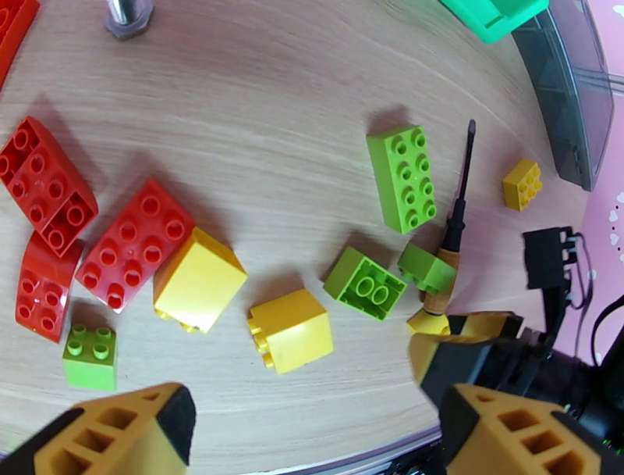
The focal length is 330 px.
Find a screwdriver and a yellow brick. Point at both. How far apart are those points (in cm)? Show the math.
Screwdriver: pixel (436, 304), depth ≈ 24.8 cm
Yellow brick: pixel (291, 330), depth ≈ 17.6 cm
Difference in the image plane ≈ 11.0 cm
Depth difference = 24.8 - 17.6 = 7.2 cm
Straight-line distance = √(difference in the image plane² + depth difference²) = √(11.0² + 7.2²) = 13.1 cm
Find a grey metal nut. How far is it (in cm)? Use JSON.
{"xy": [124, 32], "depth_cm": 10.6}
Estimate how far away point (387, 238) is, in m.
0.226
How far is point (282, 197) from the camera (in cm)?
18.2
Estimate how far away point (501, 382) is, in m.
0.171
